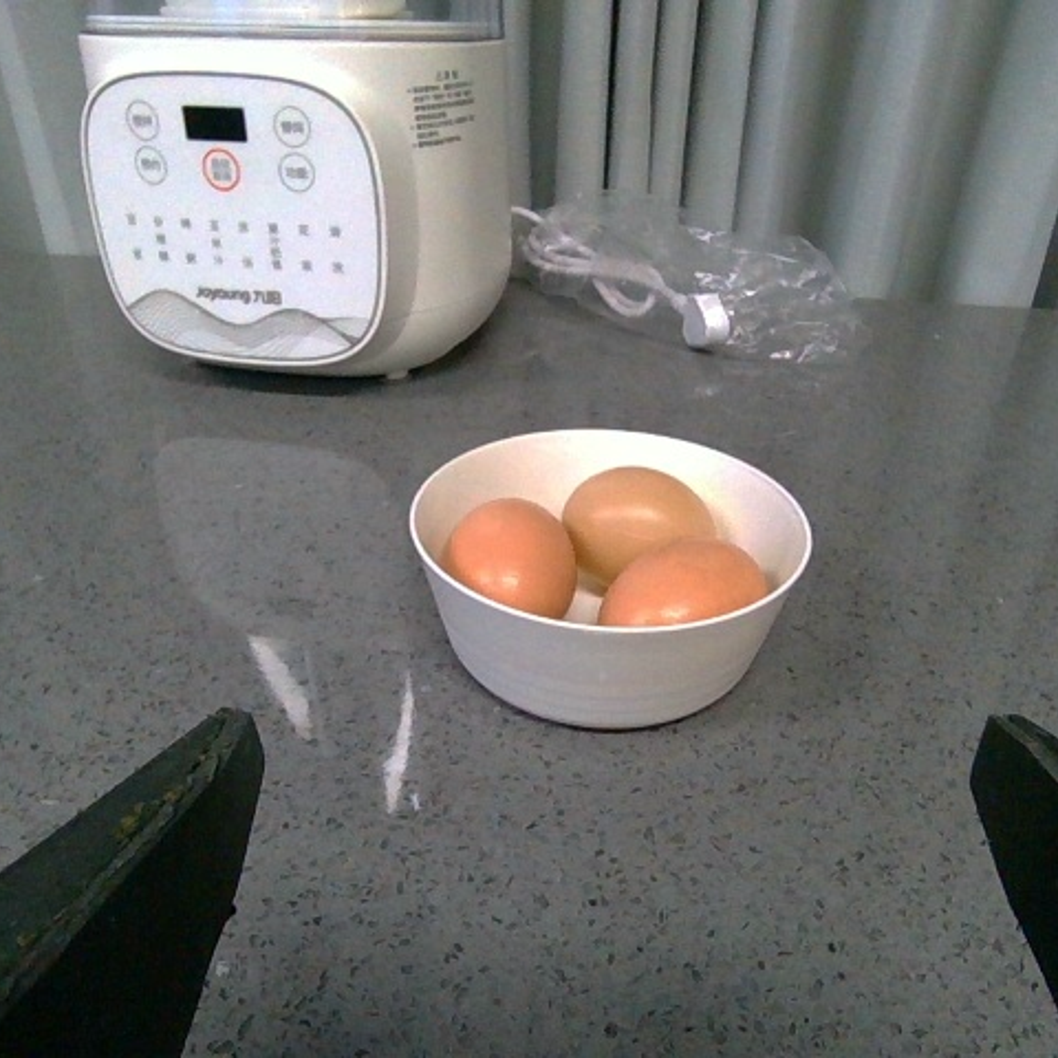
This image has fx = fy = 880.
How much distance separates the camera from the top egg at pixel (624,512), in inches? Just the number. 11.0
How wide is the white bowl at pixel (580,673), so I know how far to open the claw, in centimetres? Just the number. 10.5
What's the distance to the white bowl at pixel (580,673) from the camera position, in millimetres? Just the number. 227
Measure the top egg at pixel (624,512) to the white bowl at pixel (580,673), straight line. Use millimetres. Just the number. 69
